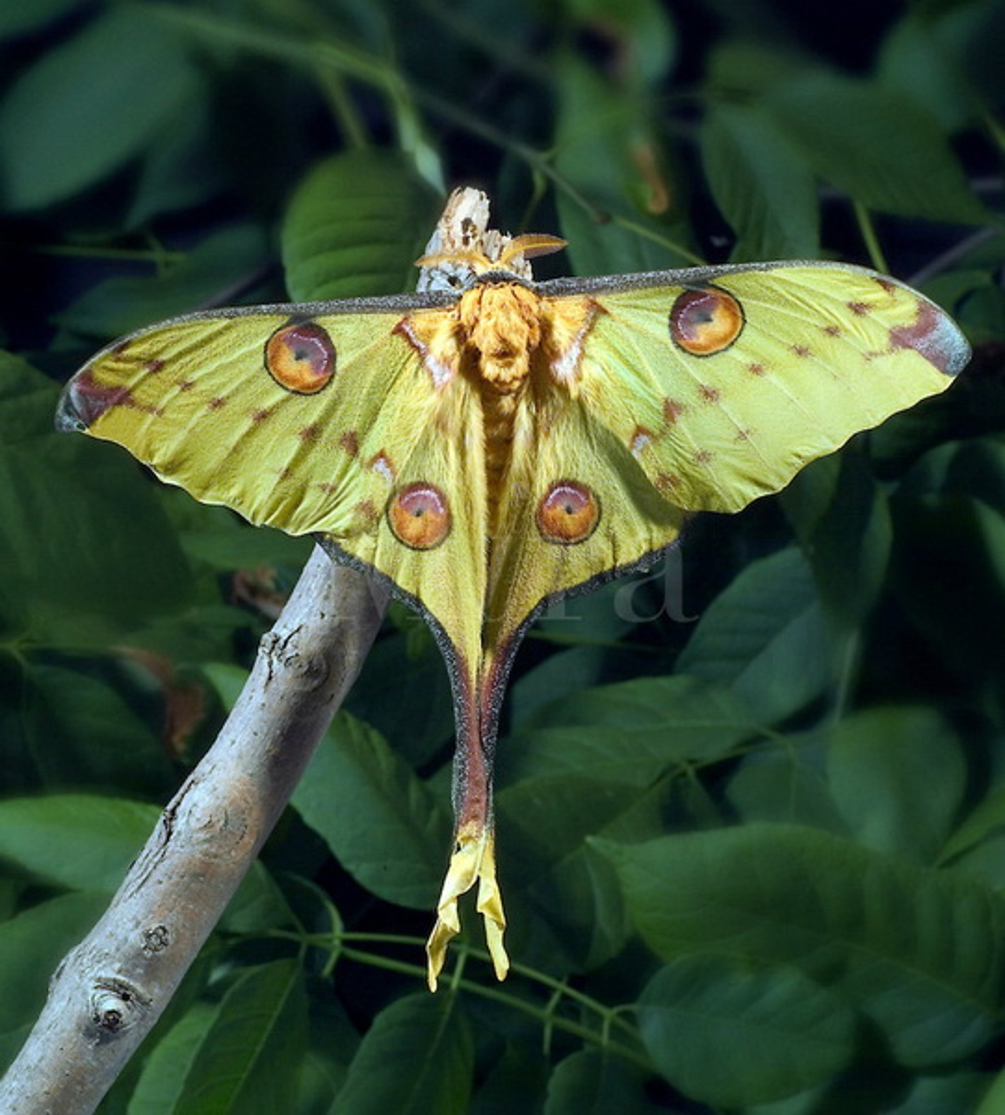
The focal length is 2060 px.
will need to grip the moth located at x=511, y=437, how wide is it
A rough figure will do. I'd estimate 180 millimetres.
